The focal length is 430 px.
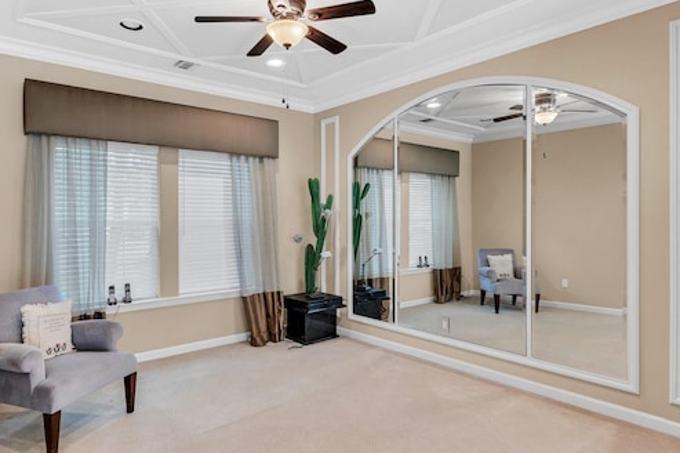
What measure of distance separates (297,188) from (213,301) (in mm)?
1687

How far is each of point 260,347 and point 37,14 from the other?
3.48m

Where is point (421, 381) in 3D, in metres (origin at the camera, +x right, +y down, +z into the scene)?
(0.68, 1.31, 3.66)

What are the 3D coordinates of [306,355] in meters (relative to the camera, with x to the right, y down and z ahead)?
(-0.35, 1.31, 4.32)

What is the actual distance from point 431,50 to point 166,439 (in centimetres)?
363

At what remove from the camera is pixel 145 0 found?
9.21 ft

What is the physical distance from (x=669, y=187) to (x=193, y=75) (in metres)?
4.00

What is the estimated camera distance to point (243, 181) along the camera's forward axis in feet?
15.3

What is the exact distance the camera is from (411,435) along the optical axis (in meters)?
2.74

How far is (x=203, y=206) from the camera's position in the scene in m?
4.45

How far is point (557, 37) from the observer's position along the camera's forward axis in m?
3.34

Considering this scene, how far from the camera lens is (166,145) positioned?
4.12 m

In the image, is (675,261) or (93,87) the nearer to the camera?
(675,261)

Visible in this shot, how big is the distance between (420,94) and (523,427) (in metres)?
2.99

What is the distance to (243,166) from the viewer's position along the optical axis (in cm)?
467

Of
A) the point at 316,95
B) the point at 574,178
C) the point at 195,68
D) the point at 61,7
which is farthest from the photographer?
the point at 316,95

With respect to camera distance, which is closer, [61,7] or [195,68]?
[61,7]

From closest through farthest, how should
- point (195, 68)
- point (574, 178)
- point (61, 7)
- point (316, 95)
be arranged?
1. point (61, 7)
2. point (574, 178)
3. point (195, 68)
4. point (316, 95)

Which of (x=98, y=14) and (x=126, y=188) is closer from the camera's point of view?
(x=98, y=14)

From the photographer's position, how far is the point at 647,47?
2.95 metres

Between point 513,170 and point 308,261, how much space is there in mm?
2435

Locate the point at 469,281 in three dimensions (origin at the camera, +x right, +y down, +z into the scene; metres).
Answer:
(1.19, 0.51, 4.06)

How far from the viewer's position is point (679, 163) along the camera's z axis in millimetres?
2825
